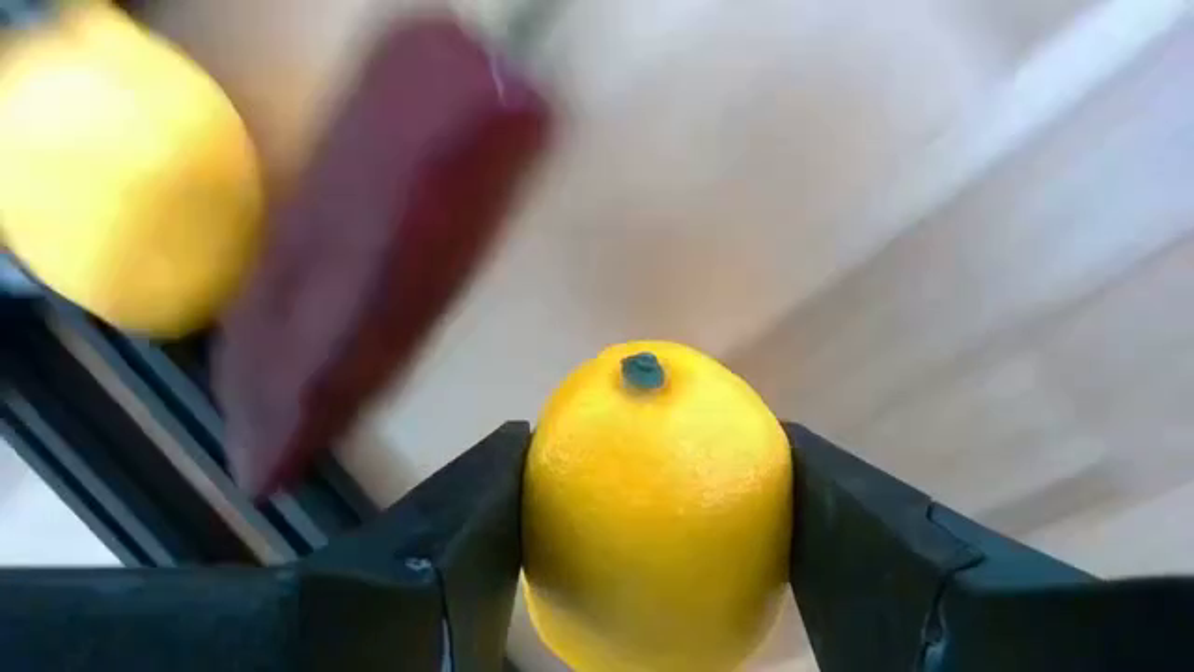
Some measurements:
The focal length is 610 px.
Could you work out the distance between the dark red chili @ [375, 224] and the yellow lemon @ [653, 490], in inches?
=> 2.9
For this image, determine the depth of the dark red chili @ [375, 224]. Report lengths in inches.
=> 4.5
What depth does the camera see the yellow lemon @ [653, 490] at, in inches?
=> 3.1
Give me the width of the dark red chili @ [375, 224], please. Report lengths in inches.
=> 1.6
